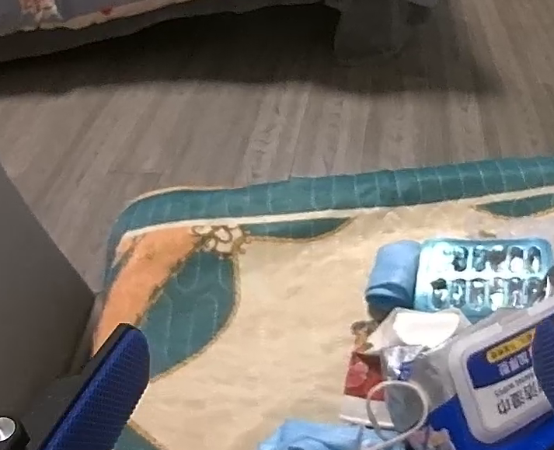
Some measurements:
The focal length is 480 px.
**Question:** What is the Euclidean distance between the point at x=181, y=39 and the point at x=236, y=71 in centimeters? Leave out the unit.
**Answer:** 26.4

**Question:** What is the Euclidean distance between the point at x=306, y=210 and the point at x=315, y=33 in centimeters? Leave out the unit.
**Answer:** 82.6

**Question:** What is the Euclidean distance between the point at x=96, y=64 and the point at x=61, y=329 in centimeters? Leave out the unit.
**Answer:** 87.5

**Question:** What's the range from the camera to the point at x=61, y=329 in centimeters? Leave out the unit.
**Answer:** 51.9

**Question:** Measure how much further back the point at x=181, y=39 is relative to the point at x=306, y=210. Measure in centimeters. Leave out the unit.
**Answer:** 76.7

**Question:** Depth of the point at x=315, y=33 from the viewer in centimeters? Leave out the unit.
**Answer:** 109.5

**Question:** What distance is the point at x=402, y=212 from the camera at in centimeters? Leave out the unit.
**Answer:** 39.3

